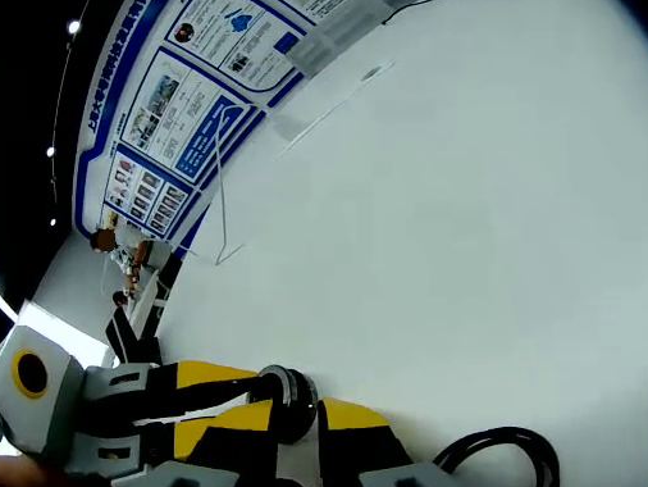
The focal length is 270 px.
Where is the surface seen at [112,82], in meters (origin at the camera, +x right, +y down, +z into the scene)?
(-1.911, -1.624, 1.624)

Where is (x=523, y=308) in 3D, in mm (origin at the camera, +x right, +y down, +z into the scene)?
(74, 21, 78)

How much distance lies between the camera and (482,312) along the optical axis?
9.1 cm

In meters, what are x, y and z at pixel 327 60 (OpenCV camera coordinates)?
(0.028, -0.667, 0.824)

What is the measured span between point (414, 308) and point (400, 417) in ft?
0.159

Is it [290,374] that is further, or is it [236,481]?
[290,374]

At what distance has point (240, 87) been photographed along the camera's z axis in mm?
1876

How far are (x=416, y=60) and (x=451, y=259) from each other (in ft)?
0.988

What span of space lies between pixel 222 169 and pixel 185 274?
86.72 inches

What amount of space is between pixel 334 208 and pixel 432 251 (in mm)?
110

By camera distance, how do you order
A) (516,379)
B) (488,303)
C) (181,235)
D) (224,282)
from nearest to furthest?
(516,379) < (488,303) < (224,282) < (181,235)

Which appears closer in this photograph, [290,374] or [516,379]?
[516,379]

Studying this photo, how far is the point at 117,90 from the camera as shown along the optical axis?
1697 mm

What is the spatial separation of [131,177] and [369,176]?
10.729 feet

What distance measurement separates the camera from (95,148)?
213.4 cm

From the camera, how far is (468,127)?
5.92 inches

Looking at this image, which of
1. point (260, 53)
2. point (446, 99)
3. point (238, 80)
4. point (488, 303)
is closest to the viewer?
point (488, 303)

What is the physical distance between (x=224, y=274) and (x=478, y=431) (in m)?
0.341

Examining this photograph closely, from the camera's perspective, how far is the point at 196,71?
1707 millimetres

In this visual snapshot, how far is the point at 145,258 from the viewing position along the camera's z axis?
1.979 meters

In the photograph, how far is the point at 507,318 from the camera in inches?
3.19

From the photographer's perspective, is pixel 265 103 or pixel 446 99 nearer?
pixel 446 99

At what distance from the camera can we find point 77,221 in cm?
299.0
